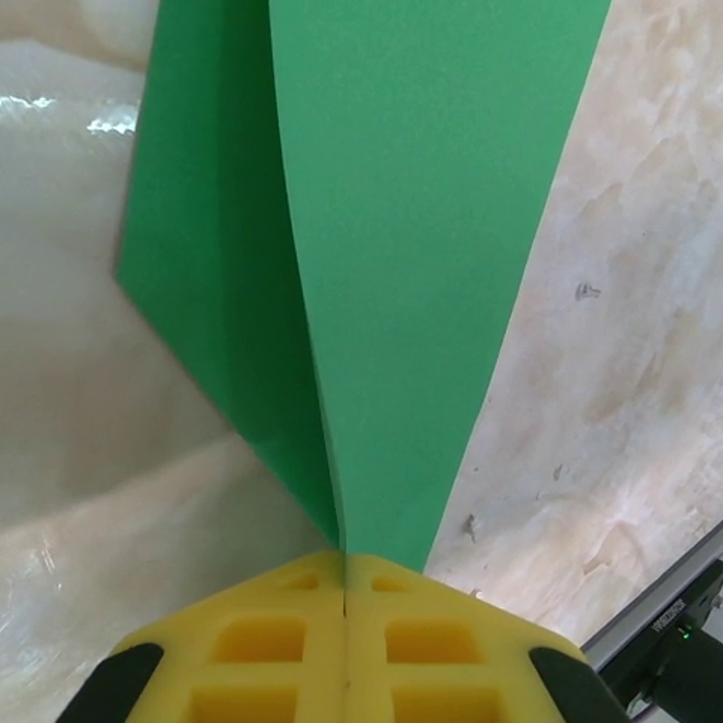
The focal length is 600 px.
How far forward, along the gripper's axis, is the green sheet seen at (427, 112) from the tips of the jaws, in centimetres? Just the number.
5.0
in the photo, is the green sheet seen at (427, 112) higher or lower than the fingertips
higher
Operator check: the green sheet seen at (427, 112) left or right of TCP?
right
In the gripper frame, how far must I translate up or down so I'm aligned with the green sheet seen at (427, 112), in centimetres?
up 6.6
